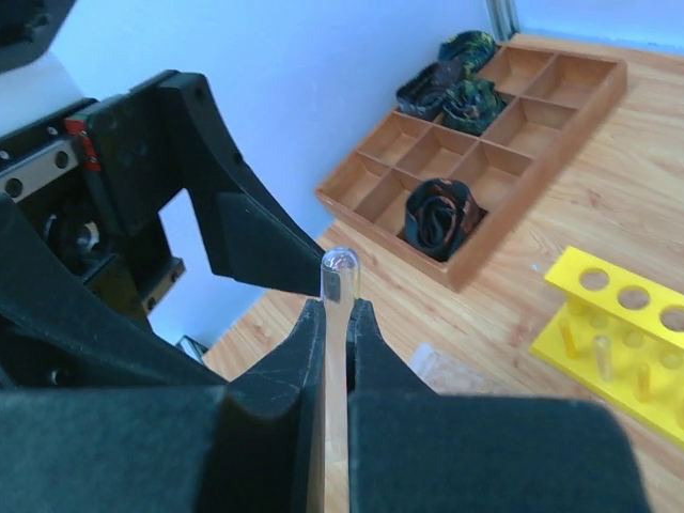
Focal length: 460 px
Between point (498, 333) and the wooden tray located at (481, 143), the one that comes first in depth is point (498, 333).
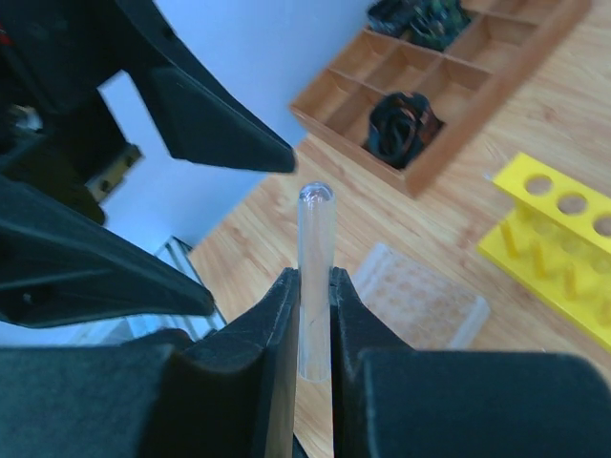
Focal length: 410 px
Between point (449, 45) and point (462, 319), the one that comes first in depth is point (462, 319).
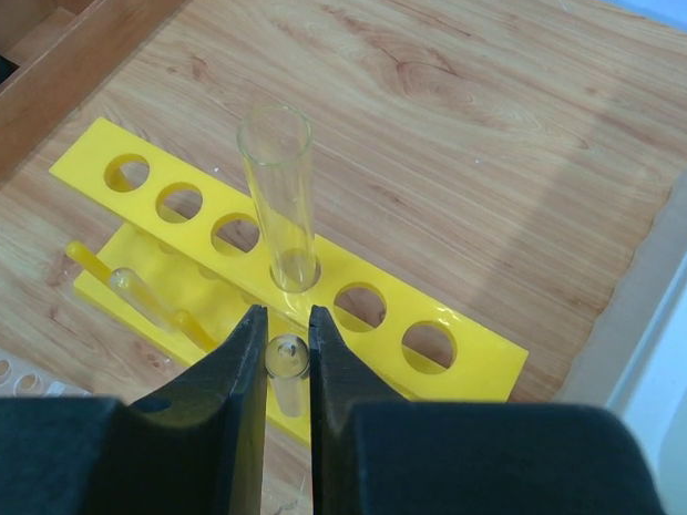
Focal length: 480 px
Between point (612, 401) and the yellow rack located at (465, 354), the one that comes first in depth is point (612, 401).
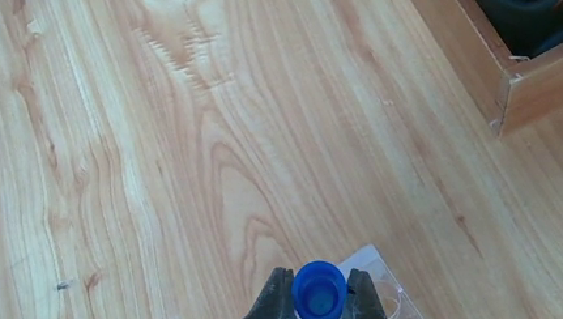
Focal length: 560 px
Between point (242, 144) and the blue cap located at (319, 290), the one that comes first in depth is the blue cap located at (319, 290).
